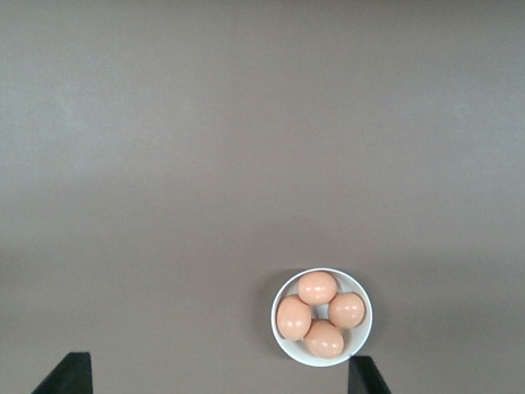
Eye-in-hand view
Input: Let me know the depth of the white bowl at column 354, row 339. (in cm)
Output: 52.4
Input: Distance the end effector must still advance to draw even with the tan egg at column 324, row 339? (in cm)
Output: 33.1
Input: In this wrist-cam shot, is the tan egg at column 324, row 339 on the left or the right side of the fingers?
Output: right
